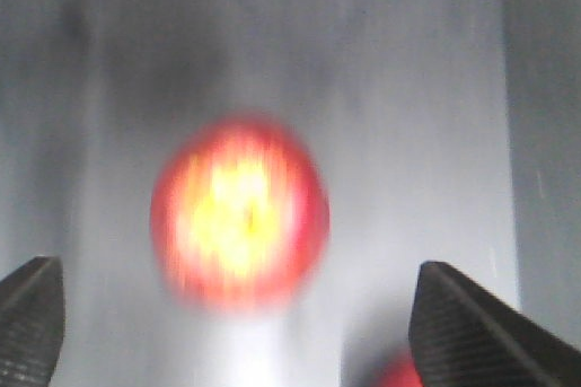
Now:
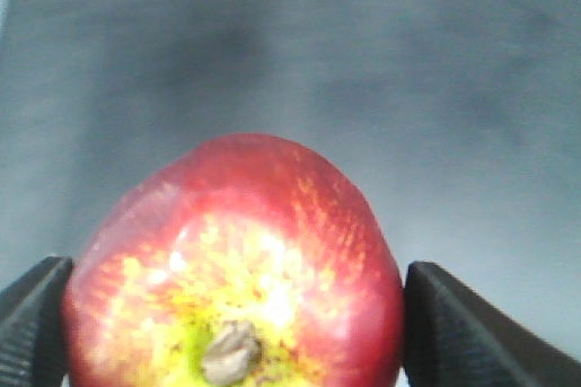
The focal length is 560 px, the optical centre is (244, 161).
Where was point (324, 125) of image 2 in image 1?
[140, 127]
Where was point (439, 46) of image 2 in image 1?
[252, 19]
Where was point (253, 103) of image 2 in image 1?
[61, 114]
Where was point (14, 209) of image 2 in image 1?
out of view
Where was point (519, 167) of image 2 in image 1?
[344, 138]
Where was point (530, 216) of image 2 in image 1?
[358, 187]
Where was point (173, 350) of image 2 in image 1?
moved
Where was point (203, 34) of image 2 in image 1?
out of view
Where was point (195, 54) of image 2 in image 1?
out of view
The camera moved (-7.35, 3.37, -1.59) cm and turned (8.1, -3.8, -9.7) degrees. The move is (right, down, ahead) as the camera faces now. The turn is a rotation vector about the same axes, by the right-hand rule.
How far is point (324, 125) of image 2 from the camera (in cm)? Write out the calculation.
Match in image 1: (140, 127)
Lens distortion: small
Without the rotation = (140, 127) rotated by (-8.1, 3.8, 9.7) degrees = (178, 192)
Parallax in x = 178 - 324 = -146 px
Pixels from centre = 178 - 244 = -66 px
Depth = (focal length × move right - pixels from centre × move ahead) / parallax = (560 × (-7.35) - (-66) × (-1.59)) / (-146) = (-4116 - 104.94) / (-146) = -4220.94 / (-146) = 28.9 cm
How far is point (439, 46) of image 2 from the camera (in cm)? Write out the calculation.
Match in image 1: (252, 19)
Lens distortion: small
Without the rotation = (252, 19) rotated by (-8.1, 3.8, 9.7) degrees = (305, 106)
Parallax in x = 305 - 439 = -134 px
Pixels from centre = 305 - 244 = 61 px
Depth = (focal length × move right - pixels from centre × move ahead) / parallax = (560 × (-7.35) - 61 × (-1.59)) / (-134) = (-4116 - (-96.99)) / (-134) = -4019.01 / (-134) = 30.0 cm
